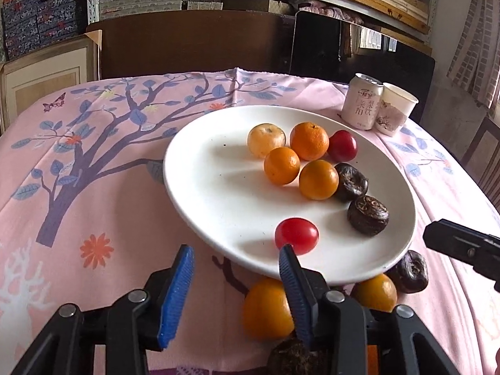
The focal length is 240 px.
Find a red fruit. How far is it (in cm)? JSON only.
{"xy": [296, 231], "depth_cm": 16.2}
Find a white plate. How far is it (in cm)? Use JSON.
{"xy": [220, 189], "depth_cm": 22.7}
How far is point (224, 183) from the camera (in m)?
0.234
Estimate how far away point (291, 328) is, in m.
0.123
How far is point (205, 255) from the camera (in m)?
0.182
